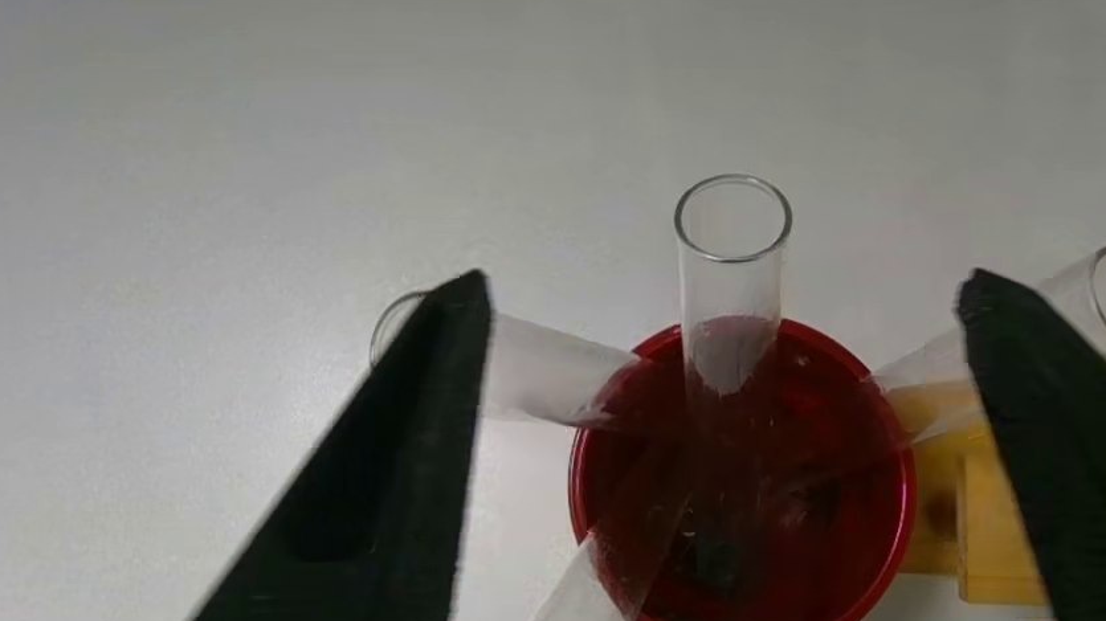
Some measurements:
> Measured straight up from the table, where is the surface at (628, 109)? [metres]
0.000 m
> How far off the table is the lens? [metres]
0.300 m
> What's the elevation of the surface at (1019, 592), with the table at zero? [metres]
0.089 m
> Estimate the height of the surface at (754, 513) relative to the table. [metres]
0.081 m
